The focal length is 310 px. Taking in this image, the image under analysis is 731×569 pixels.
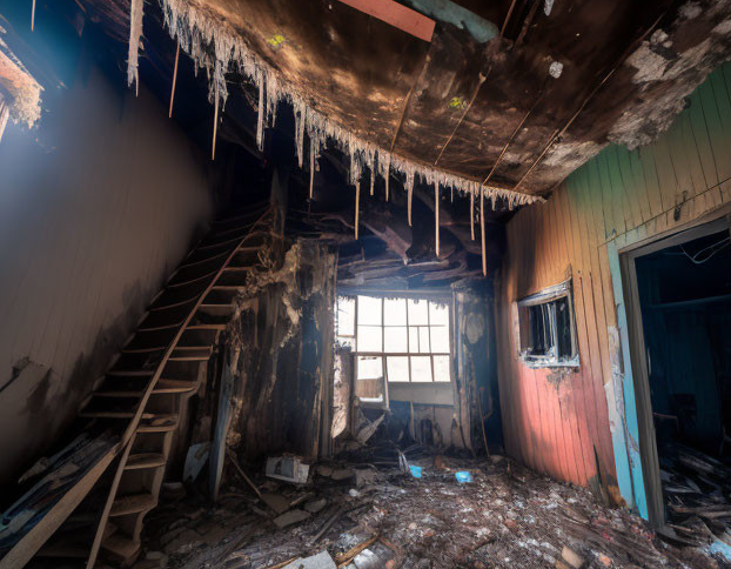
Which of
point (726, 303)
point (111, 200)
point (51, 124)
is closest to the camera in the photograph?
point (51, 124)

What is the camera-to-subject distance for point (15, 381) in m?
1.98

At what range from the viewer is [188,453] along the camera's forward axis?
3.12 metres

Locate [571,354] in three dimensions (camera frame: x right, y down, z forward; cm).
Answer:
(239, 86, 409)

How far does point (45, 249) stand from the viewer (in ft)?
7.25

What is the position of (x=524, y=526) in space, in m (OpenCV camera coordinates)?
(1.44, 2.29, 3.08)

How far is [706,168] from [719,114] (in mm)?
371

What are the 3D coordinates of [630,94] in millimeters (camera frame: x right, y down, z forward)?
(2029, -1481, 2840)

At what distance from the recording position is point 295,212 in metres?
5.00

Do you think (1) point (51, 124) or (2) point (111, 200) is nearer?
(1) point (51, 124)

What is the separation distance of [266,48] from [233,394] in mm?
3306

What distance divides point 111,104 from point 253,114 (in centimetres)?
142

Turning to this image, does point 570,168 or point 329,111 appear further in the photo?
point 570,168

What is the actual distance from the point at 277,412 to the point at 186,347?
1804 mm

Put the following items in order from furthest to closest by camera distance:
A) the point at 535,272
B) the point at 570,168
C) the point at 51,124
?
the point at 535,272, the point at 570,168, the point at 51,124

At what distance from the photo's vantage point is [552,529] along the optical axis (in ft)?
10.0

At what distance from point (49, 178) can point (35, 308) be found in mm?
1052

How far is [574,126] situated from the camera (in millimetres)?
3198

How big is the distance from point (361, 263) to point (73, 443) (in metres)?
4.23

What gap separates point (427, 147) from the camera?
3284mm

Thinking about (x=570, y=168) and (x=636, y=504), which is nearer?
(x=636, y=504)

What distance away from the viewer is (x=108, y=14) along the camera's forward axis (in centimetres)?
234

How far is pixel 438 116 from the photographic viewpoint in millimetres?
2871
